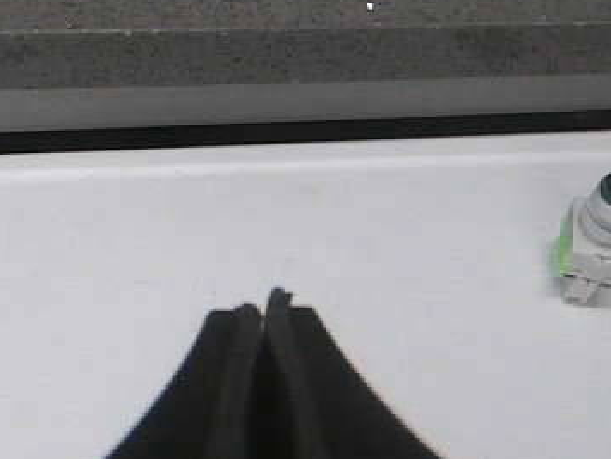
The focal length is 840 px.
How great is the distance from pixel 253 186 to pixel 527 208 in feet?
0.524

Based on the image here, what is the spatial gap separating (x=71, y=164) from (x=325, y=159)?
0.490 feet

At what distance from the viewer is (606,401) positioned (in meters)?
0.431

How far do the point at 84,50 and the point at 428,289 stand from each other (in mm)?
218

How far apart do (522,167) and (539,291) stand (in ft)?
0.287

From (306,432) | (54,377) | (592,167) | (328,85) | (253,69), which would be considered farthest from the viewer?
(592,167)

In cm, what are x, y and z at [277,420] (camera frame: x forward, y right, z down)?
(10.3, -0.3, 2.3)

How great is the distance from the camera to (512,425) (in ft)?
1.369

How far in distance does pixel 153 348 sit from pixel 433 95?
0.219m

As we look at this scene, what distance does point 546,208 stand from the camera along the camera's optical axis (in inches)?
19.62

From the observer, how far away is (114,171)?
480mm

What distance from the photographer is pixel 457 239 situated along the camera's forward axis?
478 millimetres

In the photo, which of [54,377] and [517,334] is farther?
[517,334]

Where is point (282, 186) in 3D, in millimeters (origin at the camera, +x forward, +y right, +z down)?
(487, -13, -25)

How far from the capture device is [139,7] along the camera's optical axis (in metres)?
0.422

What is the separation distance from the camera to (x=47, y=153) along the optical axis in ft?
1.587

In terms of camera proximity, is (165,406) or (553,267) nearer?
(165,406)

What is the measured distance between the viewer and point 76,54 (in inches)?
16.39

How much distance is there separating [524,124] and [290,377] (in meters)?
0.466

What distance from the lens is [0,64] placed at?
415 mm

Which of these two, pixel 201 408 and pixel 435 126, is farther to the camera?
pixel 435 126

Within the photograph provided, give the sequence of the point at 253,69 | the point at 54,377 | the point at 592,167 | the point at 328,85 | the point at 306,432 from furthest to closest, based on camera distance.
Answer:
the point at 592,167
the point at 328,85
the point at 253,69
the point at 54,377
the point at 306,432

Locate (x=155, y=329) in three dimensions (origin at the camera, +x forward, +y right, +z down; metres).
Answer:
(0.425, -0.076, 0.050)
